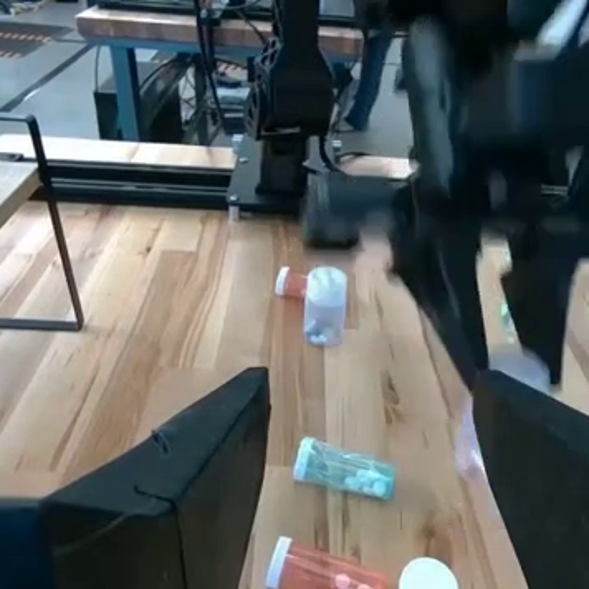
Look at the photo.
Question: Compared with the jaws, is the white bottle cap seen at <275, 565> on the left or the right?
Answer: The white bottle cap seen at <275, 565>? left.

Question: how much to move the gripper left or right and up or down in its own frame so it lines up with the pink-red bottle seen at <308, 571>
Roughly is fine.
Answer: Move the gripper 1 inch left and 8 inches down.

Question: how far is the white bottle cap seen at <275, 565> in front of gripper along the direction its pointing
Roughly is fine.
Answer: Approx. 5 inches.

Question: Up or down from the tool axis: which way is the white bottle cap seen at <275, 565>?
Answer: Move down.

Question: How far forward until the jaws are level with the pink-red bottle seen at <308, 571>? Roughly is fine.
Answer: About 5 inches, forward only.

